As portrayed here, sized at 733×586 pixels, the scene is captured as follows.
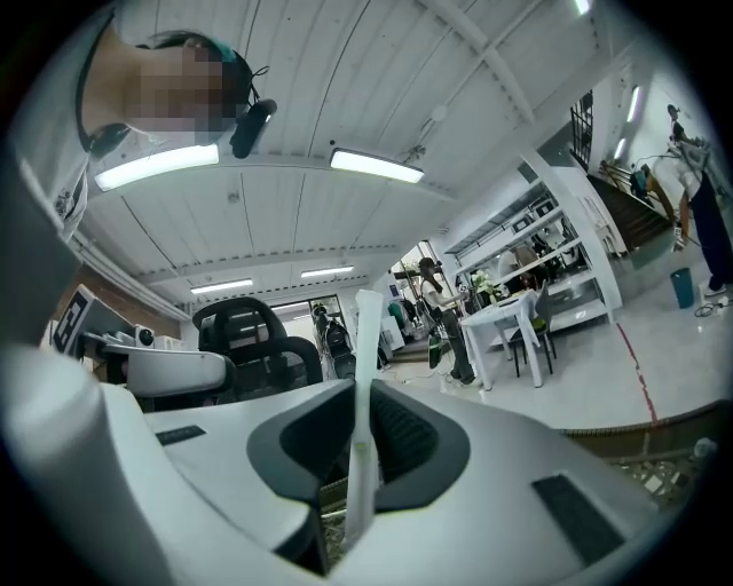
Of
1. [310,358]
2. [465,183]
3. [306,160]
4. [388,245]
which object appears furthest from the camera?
[388,245]

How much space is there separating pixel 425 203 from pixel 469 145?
3.814 ft

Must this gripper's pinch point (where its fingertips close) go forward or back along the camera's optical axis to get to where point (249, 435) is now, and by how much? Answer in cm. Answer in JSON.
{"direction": "back", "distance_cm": 5.1}

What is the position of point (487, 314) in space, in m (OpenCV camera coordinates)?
(0.993, 0.194, 1.251)

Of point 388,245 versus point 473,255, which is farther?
point 473,255

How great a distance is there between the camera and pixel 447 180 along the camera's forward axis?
2.29 meters

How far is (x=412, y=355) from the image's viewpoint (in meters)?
3.36

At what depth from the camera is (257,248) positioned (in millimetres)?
2398

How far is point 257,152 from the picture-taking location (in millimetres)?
1154

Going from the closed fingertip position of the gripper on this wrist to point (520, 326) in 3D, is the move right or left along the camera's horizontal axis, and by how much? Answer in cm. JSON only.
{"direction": "right", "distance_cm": 113.6}

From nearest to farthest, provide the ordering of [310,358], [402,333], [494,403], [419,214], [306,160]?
[310,358]
[494,403]
[306,160]
[419,214]
[402,333]

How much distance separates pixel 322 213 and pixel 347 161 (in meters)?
1.05

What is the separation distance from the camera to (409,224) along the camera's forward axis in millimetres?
3271

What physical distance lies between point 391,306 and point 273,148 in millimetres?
4244

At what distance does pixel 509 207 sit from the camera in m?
1.67

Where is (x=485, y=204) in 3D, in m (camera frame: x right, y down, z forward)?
(3.987, -2.922, 4.809)

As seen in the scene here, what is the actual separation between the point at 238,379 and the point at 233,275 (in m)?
3.29

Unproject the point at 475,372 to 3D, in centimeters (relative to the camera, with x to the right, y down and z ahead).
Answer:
(108.6, 81.7, 146.2)

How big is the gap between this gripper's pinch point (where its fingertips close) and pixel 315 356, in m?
0.35

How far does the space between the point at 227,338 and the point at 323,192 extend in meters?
2.06

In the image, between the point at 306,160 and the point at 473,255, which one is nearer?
the point at 306,160

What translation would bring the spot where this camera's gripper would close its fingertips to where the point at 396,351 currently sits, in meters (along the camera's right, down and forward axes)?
(0.745, 1.457, 3.979)

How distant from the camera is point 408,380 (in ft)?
7.72

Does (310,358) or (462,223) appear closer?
(310,358)

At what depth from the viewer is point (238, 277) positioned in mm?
2919

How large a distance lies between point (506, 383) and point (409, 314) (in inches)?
145.77

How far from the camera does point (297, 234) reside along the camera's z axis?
2.47 metres
